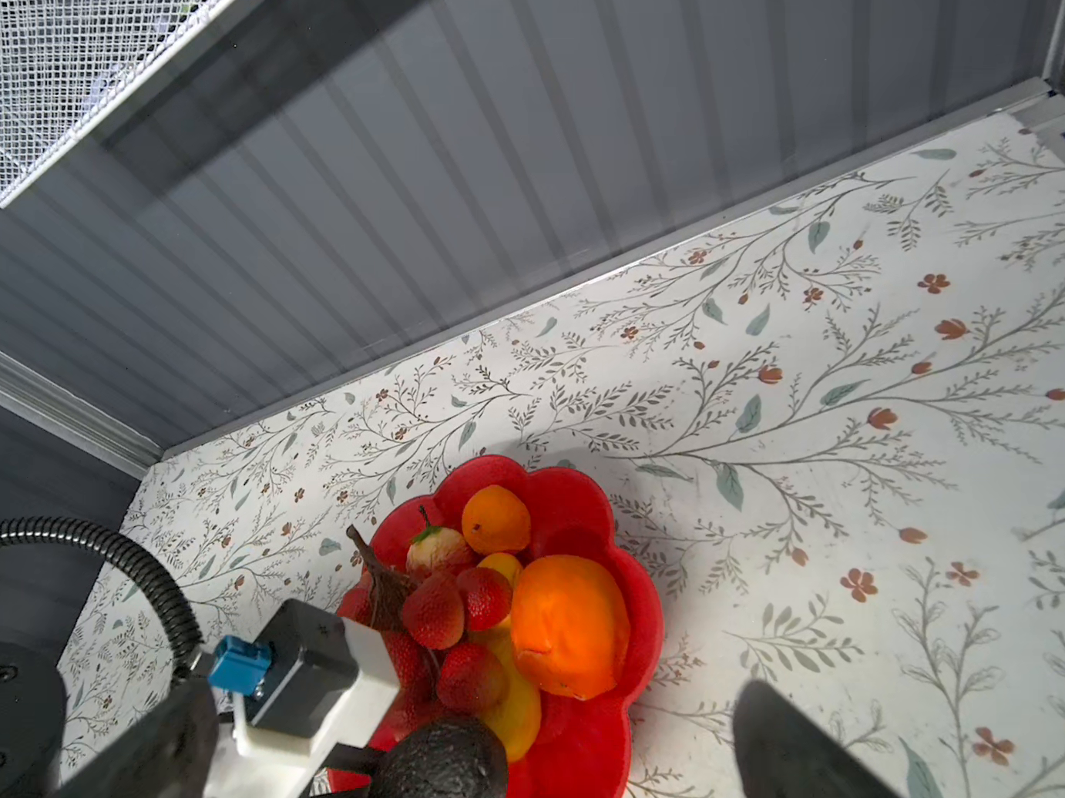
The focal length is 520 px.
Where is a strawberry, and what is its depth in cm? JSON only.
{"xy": [475, 684], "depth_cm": 29.9}
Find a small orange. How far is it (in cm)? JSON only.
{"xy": [495, 514], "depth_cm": 37.2}
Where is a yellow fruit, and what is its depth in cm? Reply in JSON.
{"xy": [511, 719], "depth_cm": 30.8}
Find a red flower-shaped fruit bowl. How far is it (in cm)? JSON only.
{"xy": [567, 780], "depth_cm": 29.9}
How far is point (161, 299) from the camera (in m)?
0.652
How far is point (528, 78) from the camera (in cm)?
44.2
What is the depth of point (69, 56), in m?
0.334
